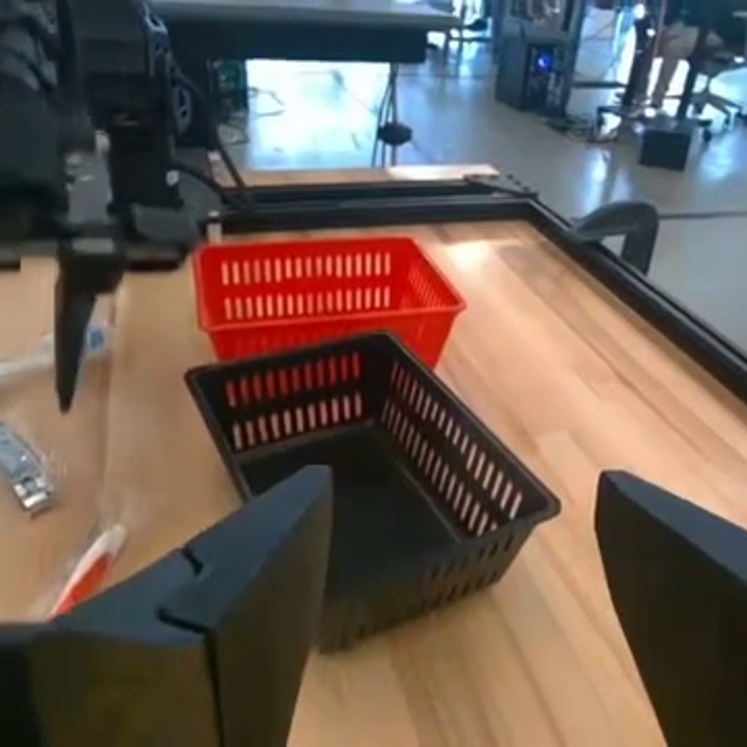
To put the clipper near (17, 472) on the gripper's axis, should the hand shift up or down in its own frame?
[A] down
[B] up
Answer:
[A]
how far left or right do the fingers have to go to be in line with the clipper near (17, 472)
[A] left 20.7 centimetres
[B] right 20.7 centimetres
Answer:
[A]
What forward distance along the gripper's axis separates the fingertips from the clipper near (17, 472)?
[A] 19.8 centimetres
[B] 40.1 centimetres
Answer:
[A]
